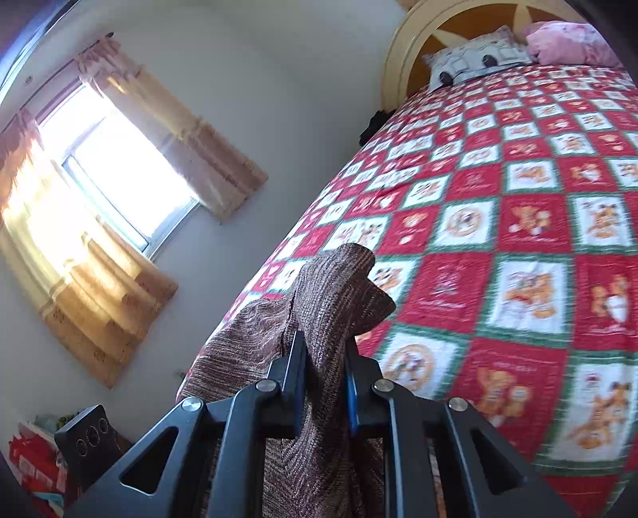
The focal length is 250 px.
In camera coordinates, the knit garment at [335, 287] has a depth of 112 mm.
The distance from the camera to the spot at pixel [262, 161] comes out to 1436 mm.
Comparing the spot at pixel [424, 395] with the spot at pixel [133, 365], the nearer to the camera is the spot at pixel [424, 395].
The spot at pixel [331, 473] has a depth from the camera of 72 mm.
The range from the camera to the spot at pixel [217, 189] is 1192 mm.
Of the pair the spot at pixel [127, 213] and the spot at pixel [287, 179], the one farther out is the spot at pixel [287, 179].
